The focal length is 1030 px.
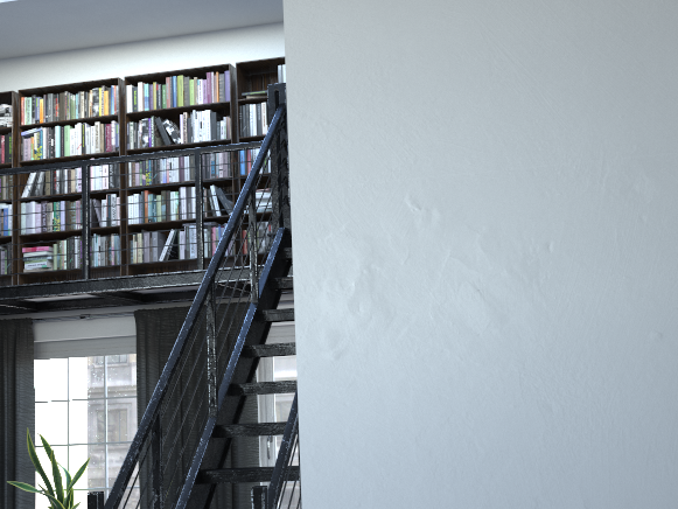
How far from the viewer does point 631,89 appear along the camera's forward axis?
2637 mm

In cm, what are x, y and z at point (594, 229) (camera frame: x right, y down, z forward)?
(65, -6, 262)

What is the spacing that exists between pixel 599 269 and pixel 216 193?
17.4 feet

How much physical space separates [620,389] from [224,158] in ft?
17.9

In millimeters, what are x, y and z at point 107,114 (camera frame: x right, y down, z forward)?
(-1755, -1063, 7982)

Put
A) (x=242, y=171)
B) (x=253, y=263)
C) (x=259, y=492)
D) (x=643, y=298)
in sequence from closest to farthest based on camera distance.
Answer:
(x=643, y=298), (x=259, y=492), (x=253, y=263), (x=242, y=171)

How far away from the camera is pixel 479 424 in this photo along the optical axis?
2.64 metres

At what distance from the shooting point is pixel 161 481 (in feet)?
12.6

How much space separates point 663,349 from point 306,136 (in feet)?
3.64

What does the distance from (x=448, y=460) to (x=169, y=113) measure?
18.9 ft

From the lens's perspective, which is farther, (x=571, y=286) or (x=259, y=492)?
(x=259, y=492)

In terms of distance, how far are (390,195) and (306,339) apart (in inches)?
17.6

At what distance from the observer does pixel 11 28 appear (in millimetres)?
7944

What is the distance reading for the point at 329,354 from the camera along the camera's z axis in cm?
276

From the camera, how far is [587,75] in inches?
105

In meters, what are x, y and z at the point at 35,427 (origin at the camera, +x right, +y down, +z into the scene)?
(-2.32, 1.33, 8.07)

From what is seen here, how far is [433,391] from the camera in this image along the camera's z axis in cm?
268

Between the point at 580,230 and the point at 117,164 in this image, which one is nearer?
the point at 580,230

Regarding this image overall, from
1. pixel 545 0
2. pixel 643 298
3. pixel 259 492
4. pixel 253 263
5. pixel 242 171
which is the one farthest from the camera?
pixel 242 171

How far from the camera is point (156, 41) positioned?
325 inches

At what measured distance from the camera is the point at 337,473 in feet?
8.91

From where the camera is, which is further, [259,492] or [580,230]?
[259,492]

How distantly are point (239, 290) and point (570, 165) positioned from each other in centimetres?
495
